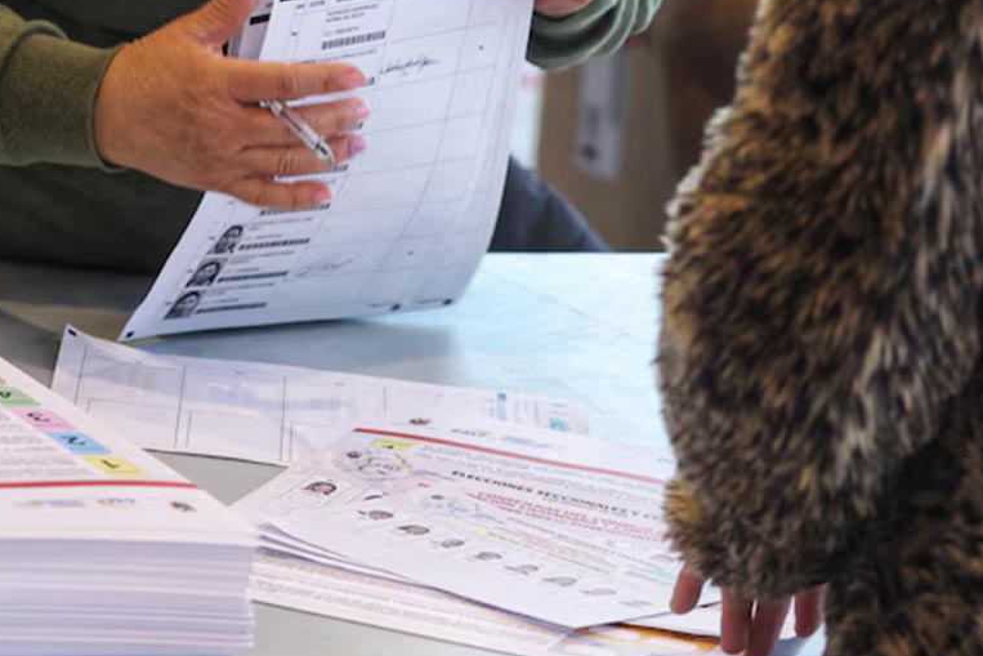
Tip to tip, the loose papers on table at [266, 402] measures about 0.3 metres.
In the real scene, the stack of ballot paper at [487, 543] and the loose papers on table at [266, 402] are separated by 0.2 metres, point to point.
